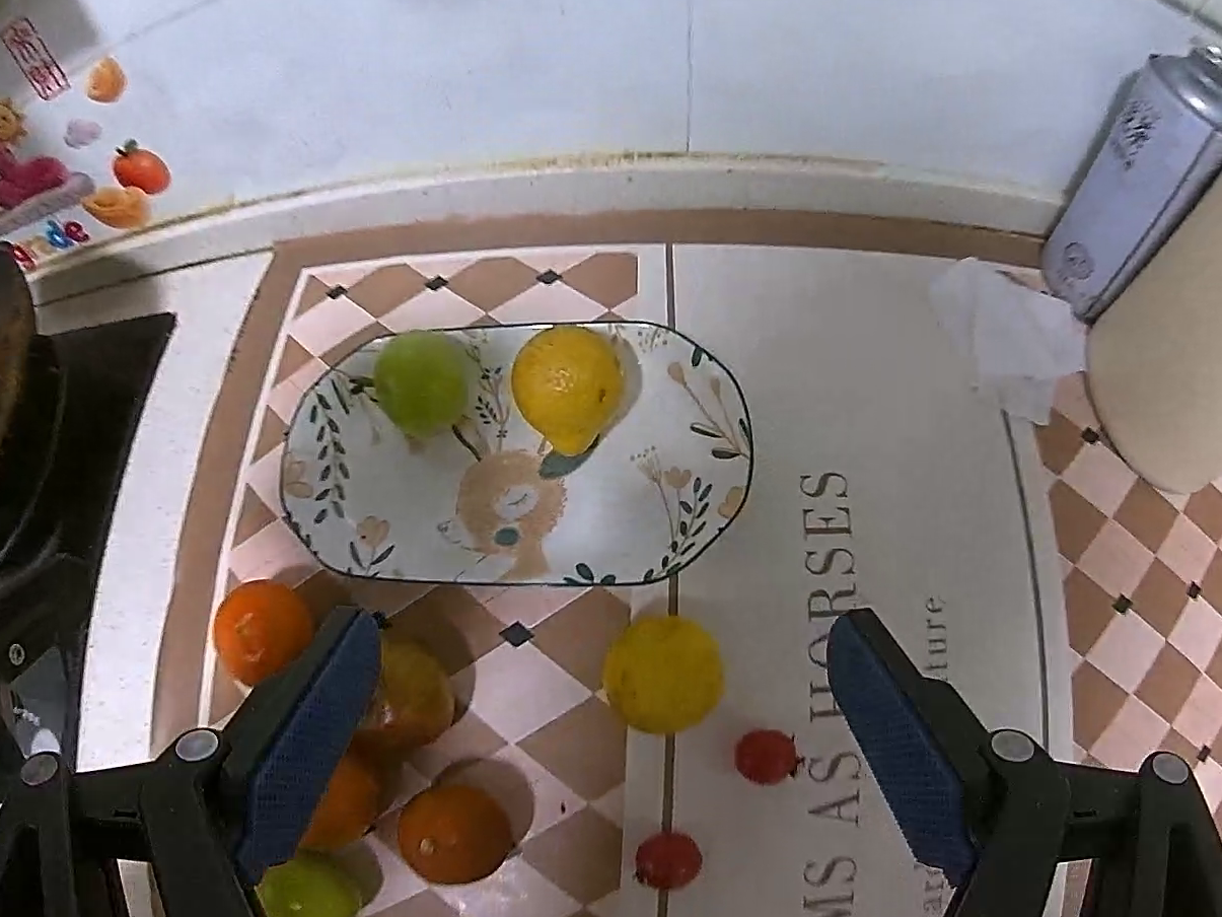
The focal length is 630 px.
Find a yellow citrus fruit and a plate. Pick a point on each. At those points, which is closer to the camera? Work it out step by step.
Yellow citrus fruit: pixel (664, 668), depth: about 26.8 cm
Plate: pixel (479, 504), depth: about 35.0 cm
Compare the depths: 26.8 < 35.0
Answer: yellow citrus fruit
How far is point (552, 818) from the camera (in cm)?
28.2
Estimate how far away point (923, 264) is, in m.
0.407
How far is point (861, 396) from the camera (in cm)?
36.7
